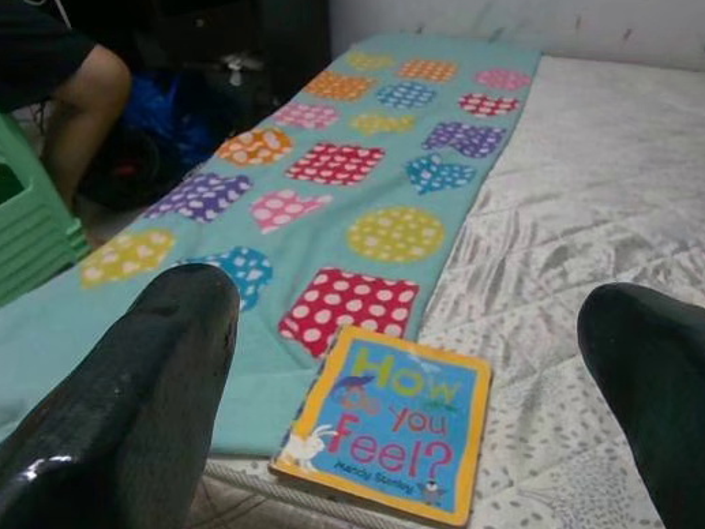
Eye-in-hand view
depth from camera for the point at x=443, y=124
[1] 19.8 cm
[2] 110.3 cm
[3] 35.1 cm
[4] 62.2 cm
2
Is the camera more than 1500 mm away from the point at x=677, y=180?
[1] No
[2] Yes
1
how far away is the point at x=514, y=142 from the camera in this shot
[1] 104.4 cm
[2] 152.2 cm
1
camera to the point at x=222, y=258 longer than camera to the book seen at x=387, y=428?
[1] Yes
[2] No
1
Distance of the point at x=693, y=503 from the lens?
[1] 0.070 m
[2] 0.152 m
1
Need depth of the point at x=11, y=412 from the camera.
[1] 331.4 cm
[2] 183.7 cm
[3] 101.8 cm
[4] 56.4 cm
4
